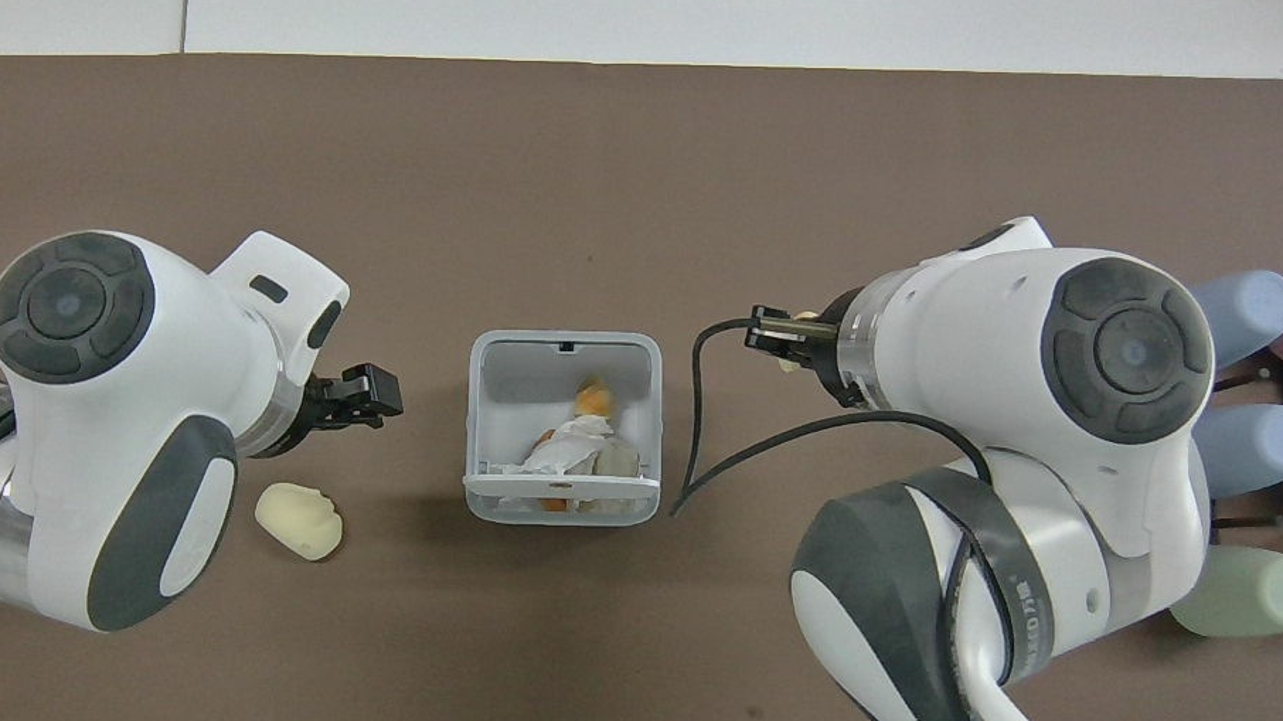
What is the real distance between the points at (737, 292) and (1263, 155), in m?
0.527
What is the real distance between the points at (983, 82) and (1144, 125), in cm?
15.9
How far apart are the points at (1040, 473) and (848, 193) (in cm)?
56.9
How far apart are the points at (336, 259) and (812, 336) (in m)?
0.500
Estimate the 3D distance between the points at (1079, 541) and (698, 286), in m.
0.543
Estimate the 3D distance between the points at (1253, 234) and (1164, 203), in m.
0.085
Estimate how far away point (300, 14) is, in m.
0.937
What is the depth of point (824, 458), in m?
0.881
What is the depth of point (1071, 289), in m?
0.364
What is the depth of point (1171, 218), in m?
0.921
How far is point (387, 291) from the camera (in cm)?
89.7
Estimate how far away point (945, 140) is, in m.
0.927
